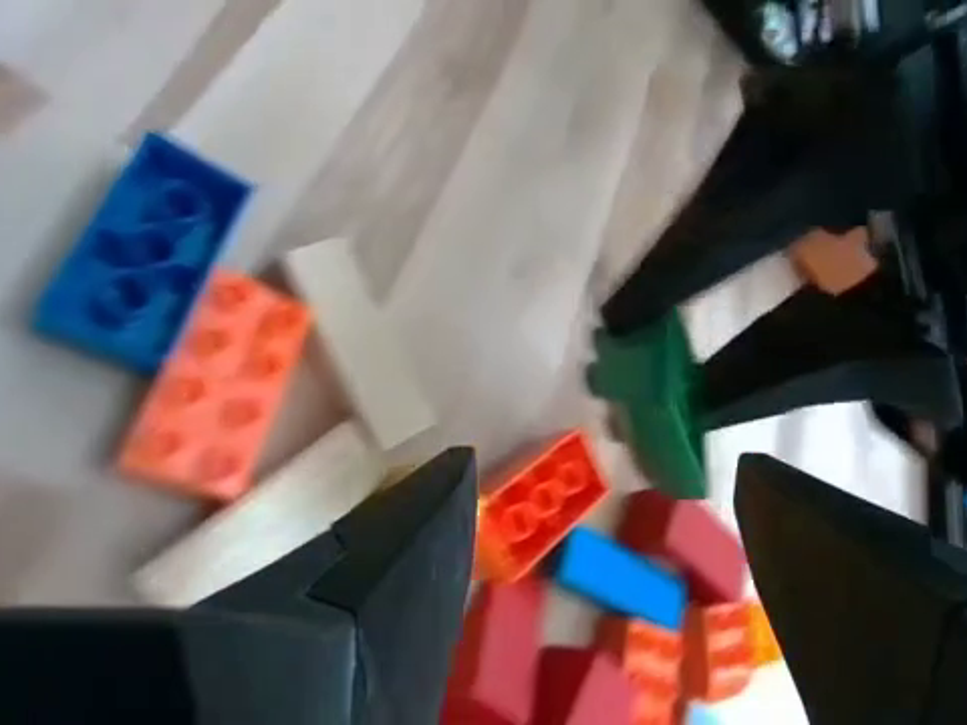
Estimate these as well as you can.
Can you tell me how I should move the hand, sideways, vertically and forward or back, to get to the red block near <671, 530>?
A) 2in to the left / 4in up / 6in forward
B) 2in to the left / 4in down / 6in forward
C) 2in to the right / 4in down / 6in forward
D) 2in to the right / 4in up / 6in forward
-> C
Which of these is nearer to the robot's fingertips: the small blue block near <605, 572> or the orange brick near <192, 446>?
A) the small blue block
B) the orange brick
-> B
